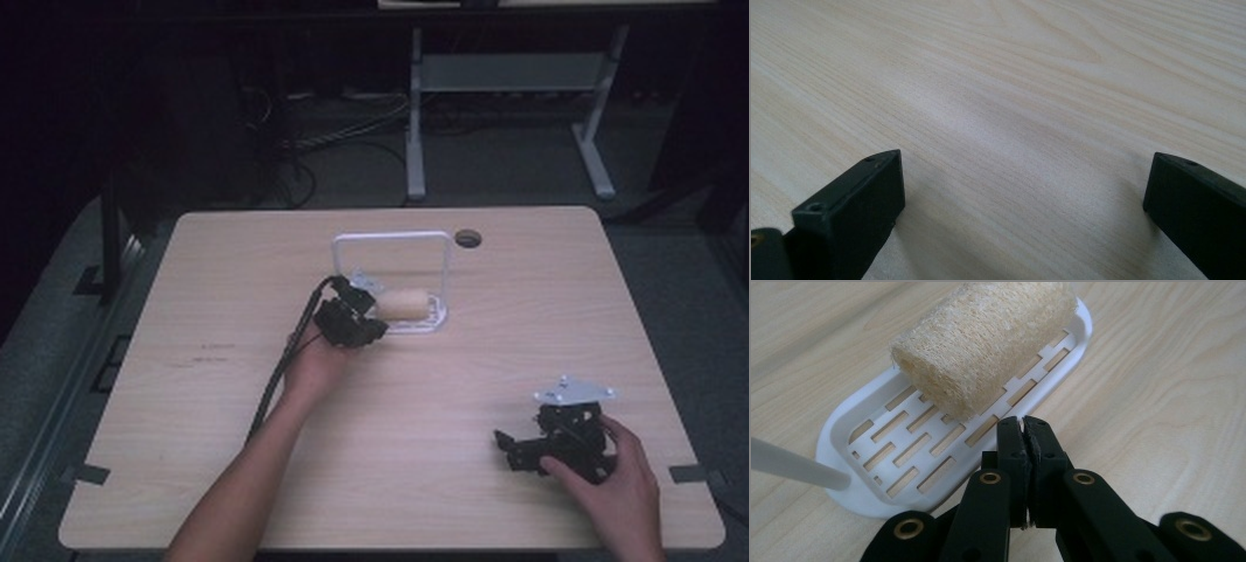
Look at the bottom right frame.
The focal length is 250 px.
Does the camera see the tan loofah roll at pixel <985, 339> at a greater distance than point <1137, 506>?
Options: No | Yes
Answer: No
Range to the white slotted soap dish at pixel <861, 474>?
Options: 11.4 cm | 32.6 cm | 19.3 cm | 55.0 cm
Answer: 11.4 cm
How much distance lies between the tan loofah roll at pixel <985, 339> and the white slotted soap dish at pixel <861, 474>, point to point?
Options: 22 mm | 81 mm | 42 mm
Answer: 81 mm
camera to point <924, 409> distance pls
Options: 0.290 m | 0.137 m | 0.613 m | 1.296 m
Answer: 0.137 m
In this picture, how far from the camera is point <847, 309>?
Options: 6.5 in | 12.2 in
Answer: 6.5 in
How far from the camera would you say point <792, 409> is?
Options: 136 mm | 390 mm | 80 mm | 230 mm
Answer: 136 mm
